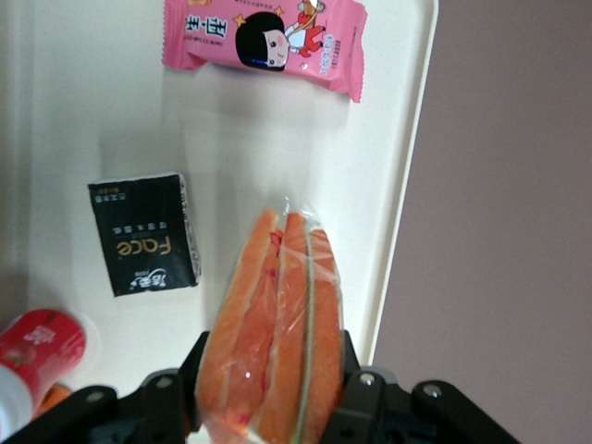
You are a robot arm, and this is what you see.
If I drew a straight line from the pink packet at (264, 42) to the point at (48, 385), how long would it be (centimeters)? 23.6
From where the camera sits, does the sandwich at (277, 314) lie nearer than the tray at (231, 138)? Yes or no? Yes
Estimate how far from the lens the pink packet at (264, 42) is. [centimeters] 19.8
distance camera the small black box at (147, 234)
[centimeters] 21.6
I'd like to know which is nearer the camera: the point at (62, 416) or the point at (106, 188). point at (62, 416)
Find the depth of the point at (262, 326). [centimeters] 12.3
Has the point at (376, 310) got more than 70cm of space between it and the camera? Yes or no? No
